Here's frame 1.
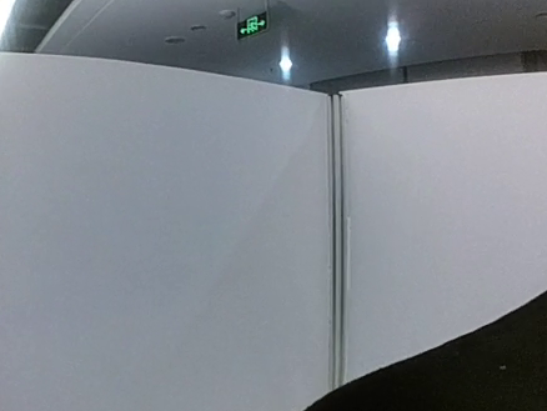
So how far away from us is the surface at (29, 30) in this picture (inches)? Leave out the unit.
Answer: 125.6
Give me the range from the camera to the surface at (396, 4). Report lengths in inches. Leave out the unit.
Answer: 97.5
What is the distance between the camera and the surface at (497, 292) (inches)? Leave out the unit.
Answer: 30.3
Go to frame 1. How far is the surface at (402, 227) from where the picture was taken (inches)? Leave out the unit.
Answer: 36.5
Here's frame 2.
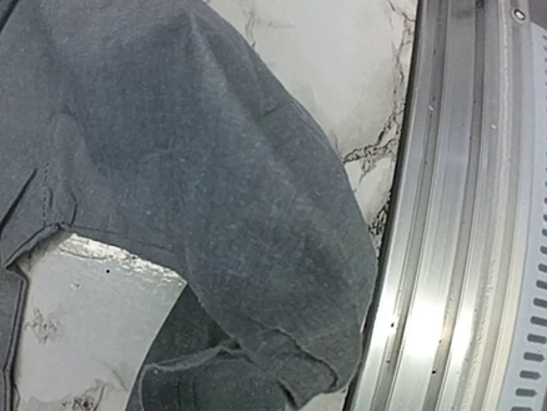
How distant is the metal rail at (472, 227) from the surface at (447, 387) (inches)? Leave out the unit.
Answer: 3.4
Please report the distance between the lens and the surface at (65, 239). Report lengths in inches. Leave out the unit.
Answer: 7.0
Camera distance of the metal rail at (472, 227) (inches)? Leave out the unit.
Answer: 8.3
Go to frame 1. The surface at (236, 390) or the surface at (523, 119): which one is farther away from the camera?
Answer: surface at (236, 390)
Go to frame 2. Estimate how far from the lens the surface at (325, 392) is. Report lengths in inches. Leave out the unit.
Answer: 7.1
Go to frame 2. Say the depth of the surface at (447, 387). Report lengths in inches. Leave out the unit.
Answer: 7.5
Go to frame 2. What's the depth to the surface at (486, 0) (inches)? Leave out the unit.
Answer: 9.8
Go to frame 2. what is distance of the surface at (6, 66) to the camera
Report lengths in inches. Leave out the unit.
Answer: 7.4
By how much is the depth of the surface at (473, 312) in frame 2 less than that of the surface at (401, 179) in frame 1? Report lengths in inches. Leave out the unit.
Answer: 28.4
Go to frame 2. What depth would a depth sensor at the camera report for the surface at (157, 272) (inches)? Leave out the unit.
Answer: 7.2
